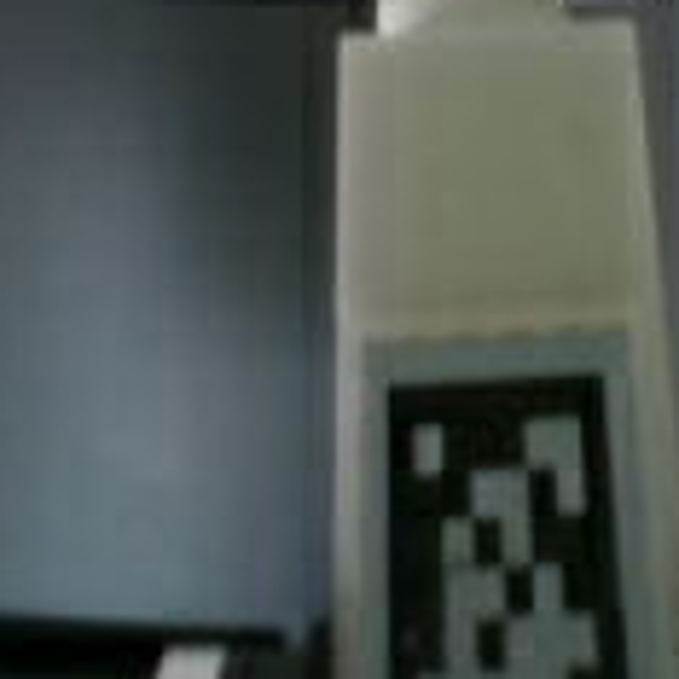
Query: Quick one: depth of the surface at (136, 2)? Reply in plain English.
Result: In this image, the depth of the surface at (136, 2) is roughly 26.5 centimeters.
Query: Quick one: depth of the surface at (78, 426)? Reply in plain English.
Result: In this image, the depth of the surface at (78, 426) is roughly 37.5 centimeters.
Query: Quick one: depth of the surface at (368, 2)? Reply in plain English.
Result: In this image, the depth of the surface at (368, 2) is roughly 26.4 centimeters.
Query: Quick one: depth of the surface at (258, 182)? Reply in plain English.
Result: In this image, the depth of the surface at (258, 182) is roughly 30.3 centimeters.
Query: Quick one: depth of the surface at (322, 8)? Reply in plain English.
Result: In this image, the depth of the surface at (322, 8) is roughly 26.5 centimeters.
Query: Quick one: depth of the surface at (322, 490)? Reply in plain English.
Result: In this image, the depth of the surface at (322, 490) is roughly 40.3 centimeters.
